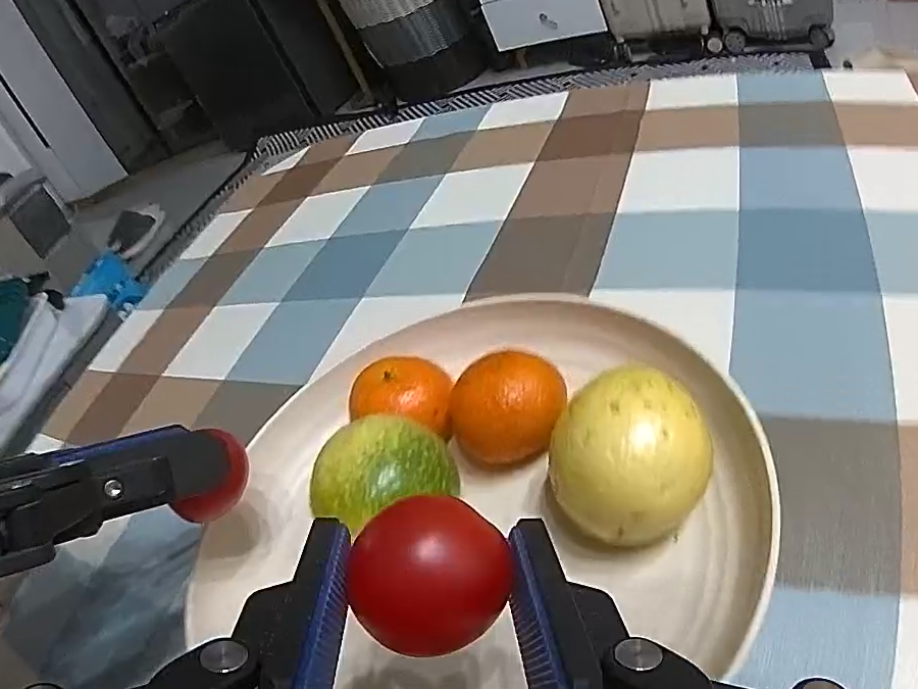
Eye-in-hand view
Q: If the picture were mirrored vertically, on which side of the yellow fruit at (x=631, y=450) would the red tomato at (x=427, y=570) show up, left or right? Format: JSON
A: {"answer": "left"}
Q: If the photo were rotated a quarter turn counterclockwise, would the yellow fruit at (x=631, y=450) end up nearer the bottom or top? Format: JSON
A: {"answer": "top"}
